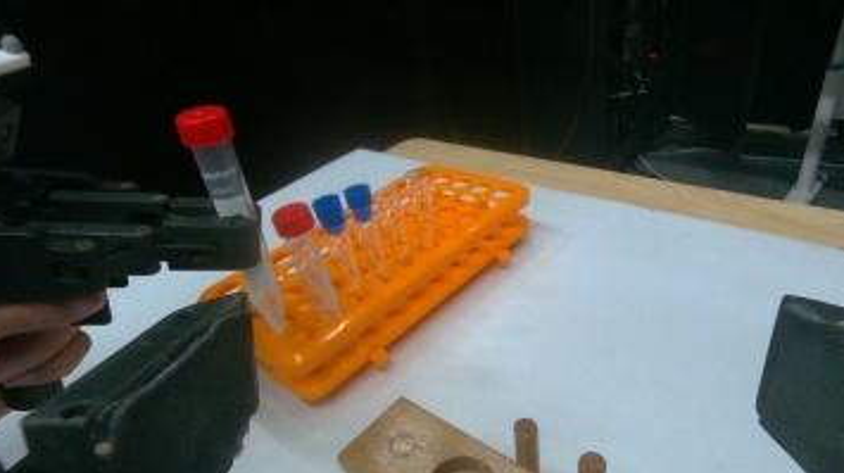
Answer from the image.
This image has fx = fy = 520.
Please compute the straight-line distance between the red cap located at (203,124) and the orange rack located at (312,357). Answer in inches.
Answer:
5.5
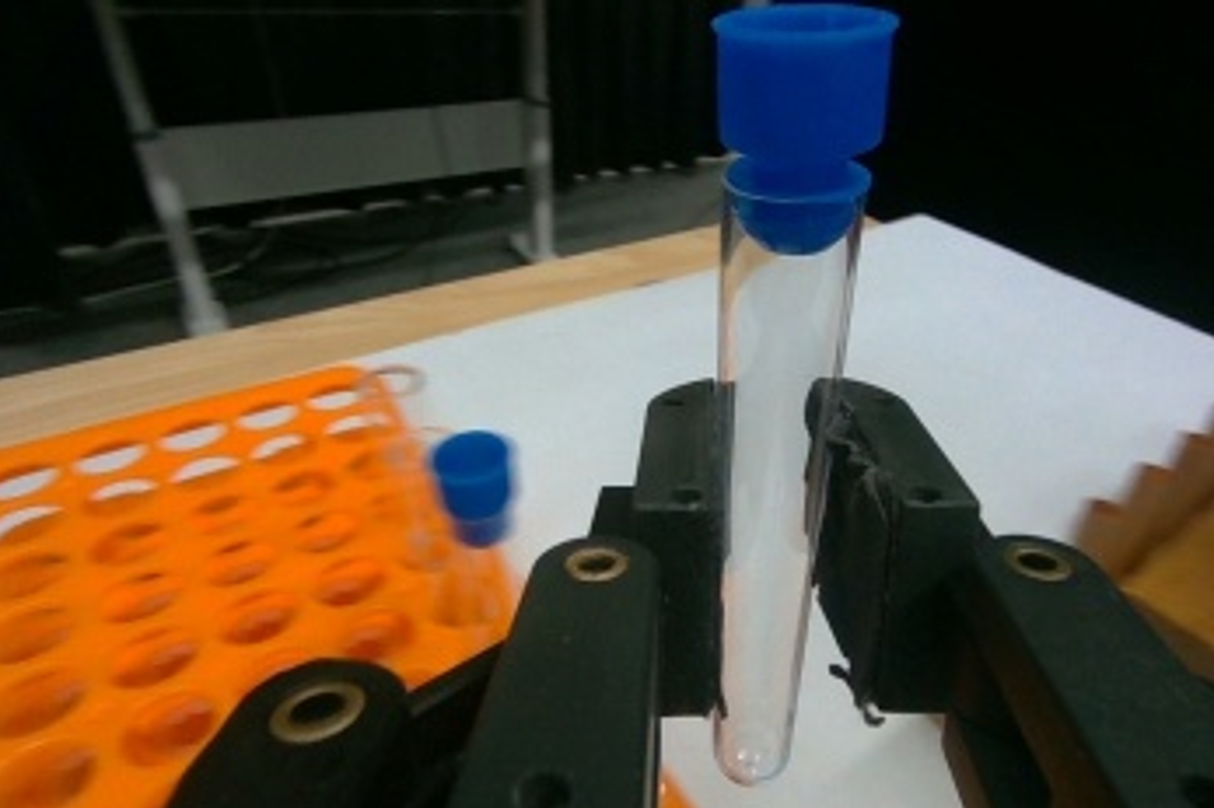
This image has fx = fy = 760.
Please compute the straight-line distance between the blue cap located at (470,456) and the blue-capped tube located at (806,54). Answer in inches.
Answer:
4.4
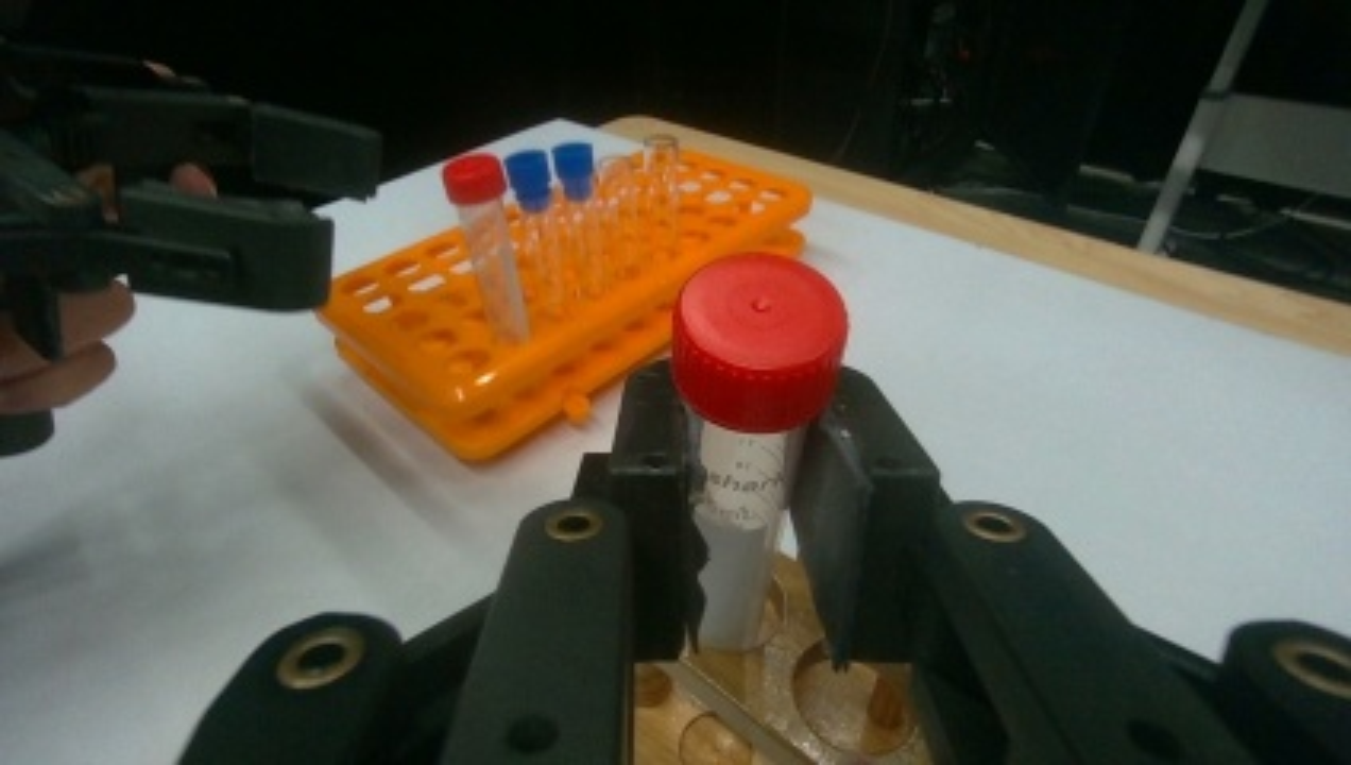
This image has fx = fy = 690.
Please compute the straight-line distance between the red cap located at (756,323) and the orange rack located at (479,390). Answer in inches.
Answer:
8.4
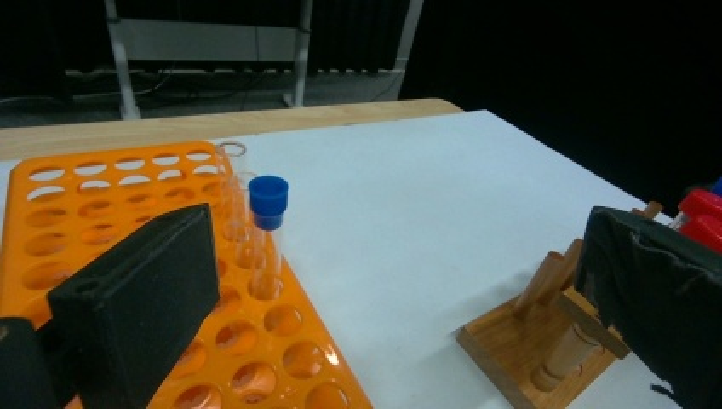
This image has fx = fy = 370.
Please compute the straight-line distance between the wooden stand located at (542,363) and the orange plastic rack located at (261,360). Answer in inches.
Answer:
6.2
